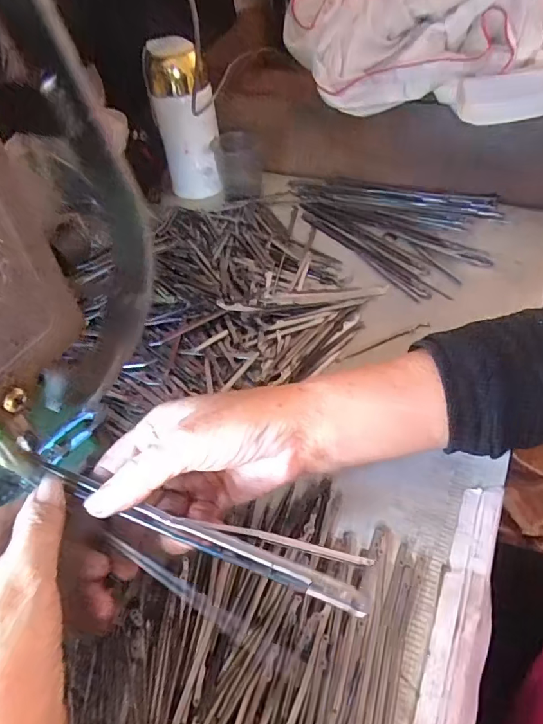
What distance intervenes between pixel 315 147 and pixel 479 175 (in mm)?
189

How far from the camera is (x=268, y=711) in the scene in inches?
8.87

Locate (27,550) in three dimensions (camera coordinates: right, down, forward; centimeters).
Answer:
(-10.3, 7.9, 20.6)

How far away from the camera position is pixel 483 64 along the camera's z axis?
48.5cm

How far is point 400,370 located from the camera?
287mm

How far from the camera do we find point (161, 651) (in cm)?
24.9

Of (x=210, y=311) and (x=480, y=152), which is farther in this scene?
(x=480, y=152)

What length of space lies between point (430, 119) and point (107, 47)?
371 mm

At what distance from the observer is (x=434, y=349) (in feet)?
0.978

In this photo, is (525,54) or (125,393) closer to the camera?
(125,393)

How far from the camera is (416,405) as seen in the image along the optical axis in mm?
276

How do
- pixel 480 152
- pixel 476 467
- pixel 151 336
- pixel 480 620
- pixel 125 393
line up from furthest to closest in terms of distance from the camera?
1. pixel 480 152
2. pixel 151 336
3. pixel 125 393
4. pixel 476 467
5. pixel 480 620

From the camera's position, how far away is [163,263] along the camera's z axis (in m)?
0.477

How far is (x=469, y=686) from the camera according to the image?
0.767ft

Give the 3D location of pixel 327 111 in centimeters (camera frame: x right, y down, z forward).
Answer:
(6.1, -27.3, 53.4)

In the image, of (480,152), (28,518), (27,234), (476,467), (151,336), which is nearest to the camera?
(27,234)

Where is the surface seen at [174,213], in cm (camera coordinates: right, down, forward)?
(-11.1, -16.9, 55.7)

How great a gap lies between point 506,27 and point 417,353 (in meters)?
0.411

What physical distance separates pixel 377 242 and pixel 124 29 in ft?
1.194

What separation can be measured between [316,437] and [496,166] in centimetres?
40.4

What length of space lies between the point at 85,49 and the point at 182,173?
169mm

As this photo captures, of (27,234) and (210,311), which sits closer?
(27,234)

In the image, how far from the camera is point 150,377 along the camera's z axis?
0.380 m
